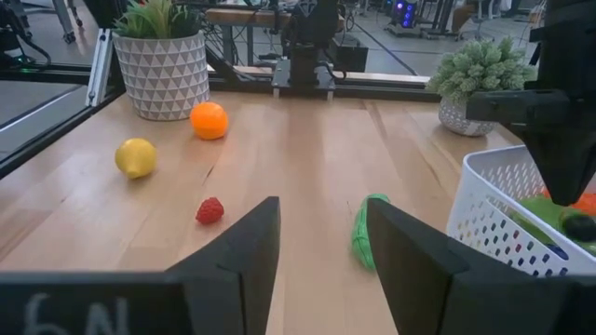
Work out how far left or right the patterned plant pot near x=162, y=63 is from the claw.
The side offset from the fingertips to the patterned plant pot near x=162, y=63 works out to 0.207 meters left.
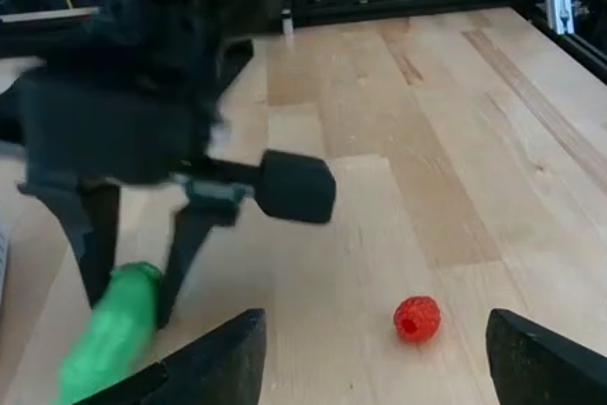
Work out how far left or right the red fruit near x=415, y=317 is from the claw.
The side offset from the fingertips to the red fruit near x=415, y=317 works out to 0.029 meters right.
